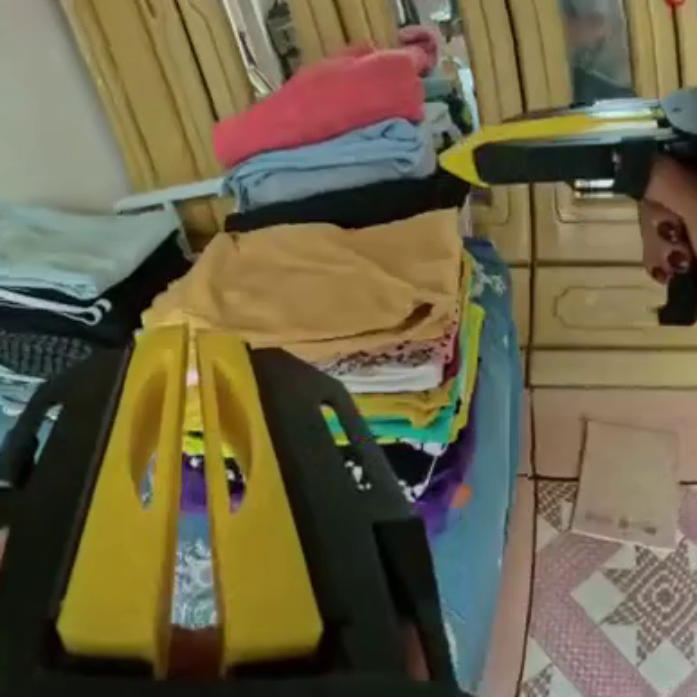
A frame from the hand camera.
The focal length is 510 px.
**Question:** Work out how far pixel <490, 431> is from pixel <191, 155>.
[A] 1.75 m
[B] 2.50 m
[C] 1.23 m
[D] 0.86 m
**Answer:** [C]

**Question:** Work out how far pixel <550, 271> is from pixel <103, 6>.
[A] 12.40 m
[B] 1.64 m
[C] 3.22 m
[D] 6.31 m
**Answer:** [B]

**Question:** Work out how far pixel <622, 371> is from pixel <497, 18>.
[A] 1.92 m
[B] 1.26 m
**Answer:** [B]

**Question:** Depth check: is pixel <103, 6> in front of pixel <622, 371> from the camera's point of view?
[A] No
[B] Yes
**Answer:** [B]

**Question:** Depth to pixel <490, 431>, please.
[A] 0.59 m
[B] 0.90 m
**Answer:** [B]

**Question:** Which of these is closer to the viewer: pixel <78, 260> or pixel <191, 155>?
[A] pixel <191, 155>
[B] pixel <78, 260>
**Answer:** [B]

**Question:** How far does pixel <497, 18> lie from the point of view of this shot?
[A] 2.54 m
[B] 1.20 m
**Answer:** [B]

